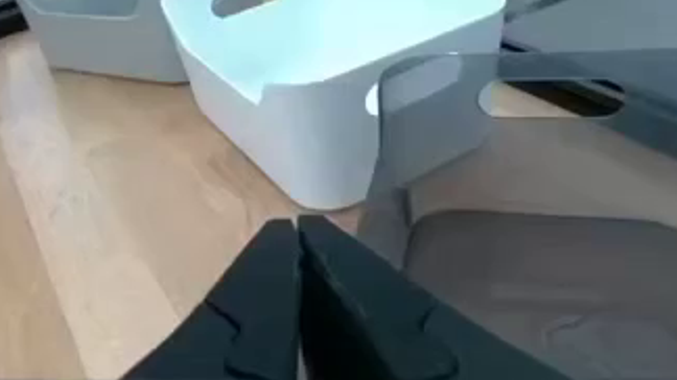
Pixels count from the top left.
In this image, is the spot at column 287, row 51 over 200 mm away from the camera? yes
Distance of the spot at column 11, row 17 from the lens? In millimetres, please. It's 649 mm away.
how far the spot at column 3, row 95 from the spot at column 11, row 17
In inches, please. Looks like 6.4 in.
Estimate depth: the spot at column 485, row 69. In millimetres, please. Estimated at 312 mm.
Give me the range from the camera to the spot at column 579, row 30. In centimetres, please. It's 249.5 cm away.
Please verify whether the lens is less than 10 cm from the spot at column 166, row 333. no
